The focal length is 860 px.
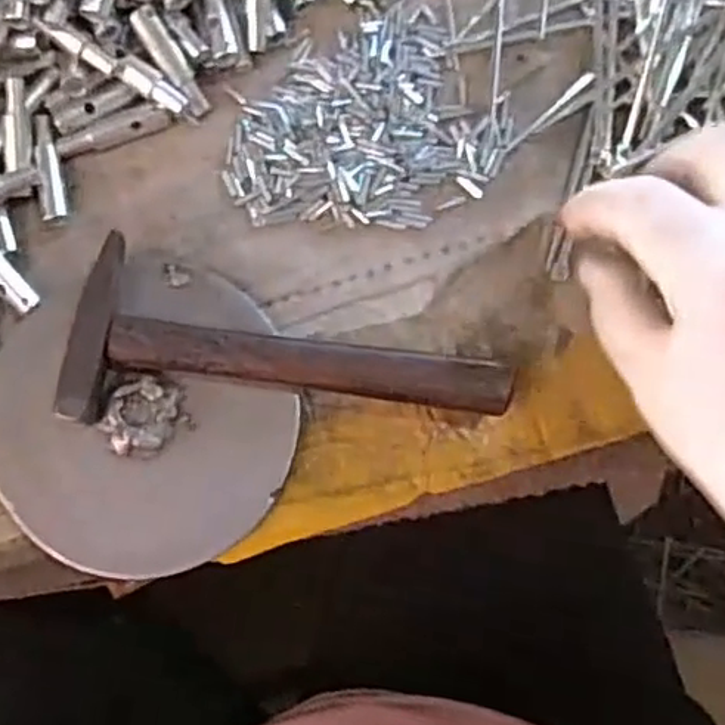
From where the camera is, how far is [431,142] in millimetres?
374

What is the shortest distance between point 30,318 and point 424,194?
175 mm

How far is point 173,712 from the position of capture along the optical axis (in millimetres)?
510

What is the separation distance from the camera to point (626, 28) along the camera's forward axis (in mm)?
376

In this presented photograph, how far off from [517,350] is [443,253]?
50 mm

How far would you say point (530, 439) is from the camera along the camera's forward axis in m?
0.356

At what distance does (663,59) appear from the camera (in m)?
0.372

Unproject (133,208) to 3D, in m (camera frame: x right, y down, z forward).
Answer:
(-0.100, -0.067, 0.362)

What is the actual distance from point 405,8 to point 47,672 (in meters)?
0.415

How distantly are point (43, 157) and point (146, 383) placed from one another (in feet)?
0.364

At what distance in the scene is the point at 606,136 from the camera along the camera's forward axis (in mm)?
378

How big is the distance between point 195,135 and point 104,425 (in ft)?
0.437

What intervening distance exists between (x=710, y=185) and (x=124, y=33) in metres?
0.232

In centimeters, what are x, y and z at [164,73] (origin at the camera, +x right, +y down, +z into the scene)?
(-8.7, -12.5, 36.2)

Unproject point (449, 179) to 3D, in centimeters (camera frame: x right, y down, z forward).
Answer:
(3.4, -7.8, 37.3)

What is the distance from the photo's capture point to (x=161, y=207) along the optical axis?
364mm

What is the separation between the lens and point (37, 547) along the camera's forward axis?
1.098ft

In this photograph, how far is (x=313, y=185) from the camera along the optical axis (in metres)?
0.367
